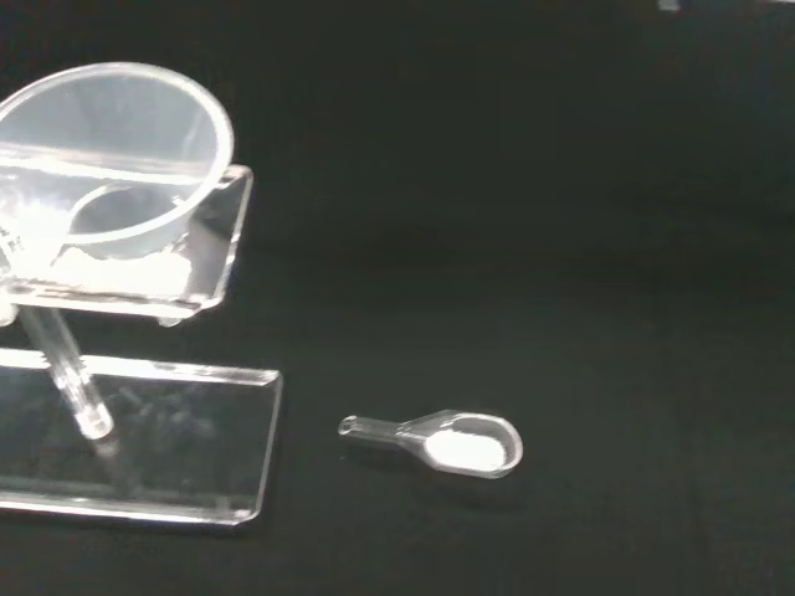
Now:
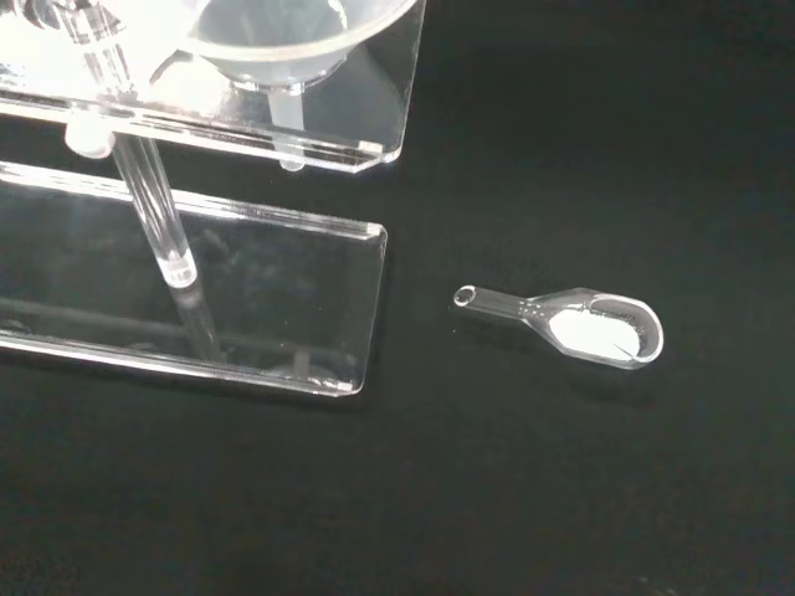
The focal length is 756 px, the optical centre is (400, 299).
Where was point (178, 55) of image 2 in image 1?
[67, 246]
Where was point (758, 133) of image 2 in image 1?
[598, 273]
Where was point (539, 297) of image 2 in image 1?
[411, 421]
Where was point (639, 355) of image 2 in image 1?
[503, 465]
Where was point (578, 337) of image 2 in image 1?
[450, 454]
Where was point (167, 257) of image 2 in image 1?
[82, 411]
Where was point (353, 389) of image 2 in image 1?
[249, 515]
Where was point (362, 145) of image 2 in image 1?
[192, 296]
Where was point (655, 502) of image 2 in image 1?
out of view
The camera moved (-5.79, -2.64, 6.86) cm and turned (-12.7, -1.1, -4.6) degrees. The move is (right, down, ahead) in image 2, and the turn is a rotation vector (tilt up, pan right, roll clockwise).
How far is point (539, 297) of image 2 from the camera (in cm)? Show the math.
Same point in image 1: (411, 421)
Lens distortion: small
Corrected for the turn = (411, 421) rotated by (12.7, 1.1, 4.6) degrees = (422, 254)
Shift in x = 422 − 539 = -117 px
Pixels from centre = 422 − 400 = 22 px
Depth = (focal length × move right − pixels from centre × move ahead) / shift = (756 × (-5.79) − 22 × 6.86) / (-117) = (-4377.24 − 150.92) / (-117) = -4528.16 / (-117) = 38.7 cm
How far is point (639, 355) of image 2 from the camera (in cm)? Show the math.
Same point in image 1: (503, 465)
Lens distortion: small
Corrected for the turn = (503, 465) rotated by (12.7, 1.1, 4.6) degrees = (508, 303)
Shift in x = 508 − 639 = -131 px
Pixels from centre = 508 − 400 = 108 px
Depth = (focal length × move right − pixels from centre × move ahead) / shift = (756 × (-5.79) − 108 × 6.86) / (-131) = (-4377.24 − 740.88) / (-131) = -5118.12 / (-131) = 39.1 cm
